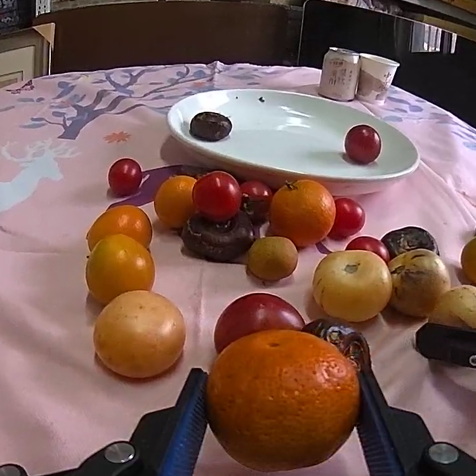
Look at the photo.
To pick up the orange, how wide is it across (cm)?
4.4
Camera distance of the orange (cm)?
9.8
